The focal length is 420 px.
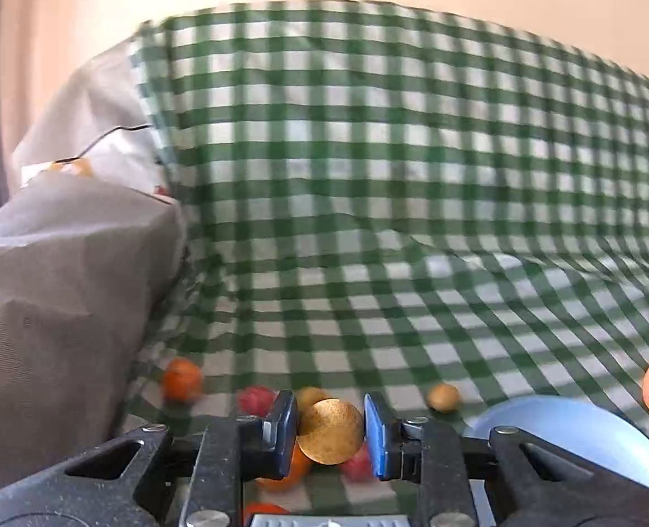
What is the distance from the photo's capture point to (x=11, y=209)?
0.973 feet

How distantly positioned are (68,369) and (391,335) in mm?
331

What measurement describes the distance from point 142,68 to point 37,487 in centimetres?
60.4

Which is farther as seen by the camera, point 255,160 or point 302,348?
point 255,160

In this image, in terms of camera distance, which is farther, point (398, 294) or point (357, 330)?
point (398, 294)

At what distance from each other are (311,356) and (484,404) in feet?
0.581

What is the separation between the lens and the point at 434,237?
2.040ft

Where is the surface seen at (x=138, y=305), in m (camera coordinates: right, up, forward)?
(-0.168, -0.035, 0.346)

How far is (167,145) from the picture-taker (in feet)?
1.732

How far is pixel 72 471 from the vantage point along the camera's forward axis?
0.219 ft

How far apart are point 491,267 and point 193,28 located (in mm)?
584

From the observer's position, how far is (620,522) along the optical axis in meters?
0.046

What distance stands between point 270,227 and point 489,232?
35.0 cm

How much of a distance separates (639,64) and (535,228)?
586mm

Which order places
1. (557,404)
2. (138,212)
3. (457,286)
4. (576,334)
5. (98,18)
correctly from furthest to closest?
(98,18) > (457,286) > (576,334) > (138,212) > (557,404)

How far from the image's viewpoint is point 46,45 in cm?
63.1

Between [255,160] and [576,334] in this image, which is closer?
[576,334]

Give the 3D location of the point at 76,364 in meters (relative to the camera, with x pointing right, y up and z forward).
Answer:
(-0.165, -0.063, 0.233)

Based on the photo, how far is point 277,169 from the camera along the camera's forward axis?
58.6 cm

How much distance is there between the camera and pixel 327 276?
55.3cm

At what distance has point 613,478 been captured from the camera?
2.31 inches

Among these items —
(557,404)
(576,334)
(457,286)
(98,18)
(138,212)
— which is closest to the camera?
(557,404)

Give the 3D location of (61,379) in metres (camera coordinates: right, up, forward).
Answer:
(-0.164, -0.068, 0.213)
